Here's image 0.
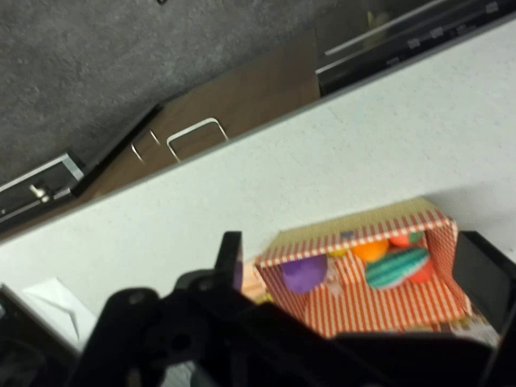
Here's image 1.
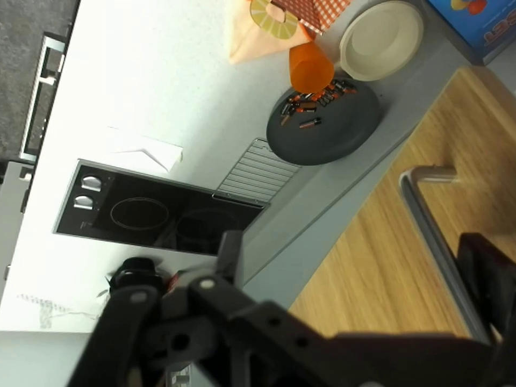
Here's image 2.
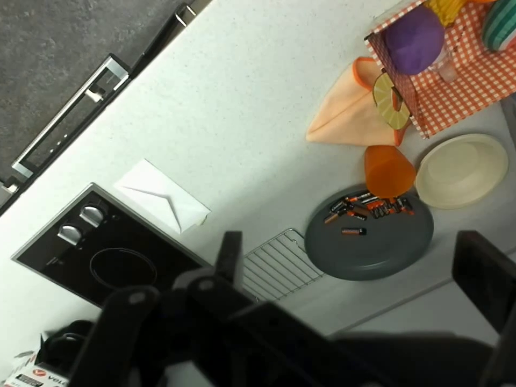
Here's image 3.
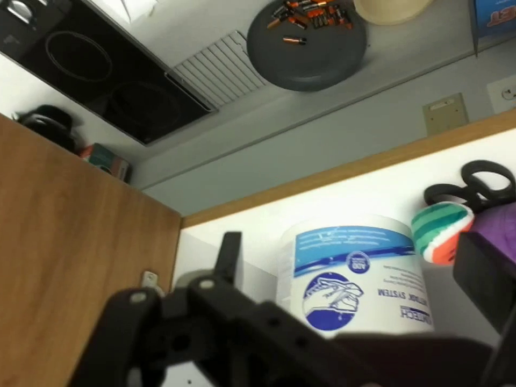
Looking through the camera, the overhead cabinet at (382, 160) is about 35.0 cm away.
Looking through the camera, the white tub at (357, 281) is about 38.3 cm away.
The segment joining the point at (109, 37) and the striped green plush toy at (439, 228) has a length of 82.0 cm.
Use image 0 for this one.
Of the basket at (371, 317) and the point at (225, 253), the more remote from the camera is the basket at (371, 317).
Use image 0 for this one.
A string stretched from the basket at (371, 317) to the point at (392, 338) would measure 55.1 cm.
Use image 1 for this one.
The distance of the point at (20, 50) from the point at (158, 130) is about 116.5 cm.
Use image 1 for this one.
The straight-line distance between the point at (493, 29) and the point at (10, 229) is 199.7 cm.
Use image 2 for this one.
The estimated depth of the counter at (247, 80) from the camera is 61.9 cm.
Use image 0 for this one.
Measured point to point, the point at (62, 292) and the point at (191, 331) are 77.9 cm apart.
